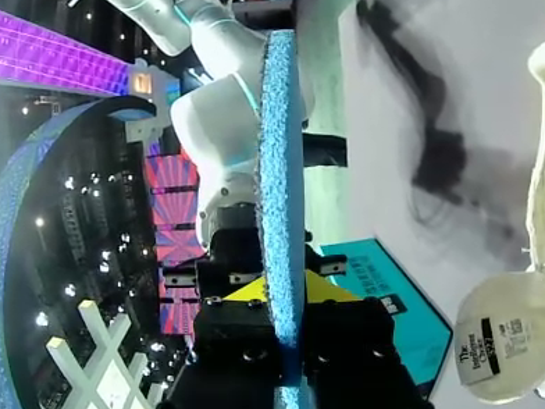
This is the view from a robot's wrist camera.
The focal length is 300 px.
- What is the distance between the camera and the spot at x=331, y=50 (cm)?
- roughly 326.9 centimetres
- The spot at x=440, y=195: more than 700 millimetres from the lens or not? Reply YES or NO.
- NO
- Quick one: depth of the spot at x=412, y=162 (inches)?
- roughly 18.4 inches
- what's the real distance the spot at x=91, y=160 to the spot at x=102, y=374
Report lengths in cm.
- roughly 404.6 centimetres
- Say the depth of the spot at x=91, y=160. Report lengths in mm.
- roughly 5096 millimetres
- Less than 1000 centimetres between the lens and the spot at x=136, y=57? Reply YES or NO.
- YES
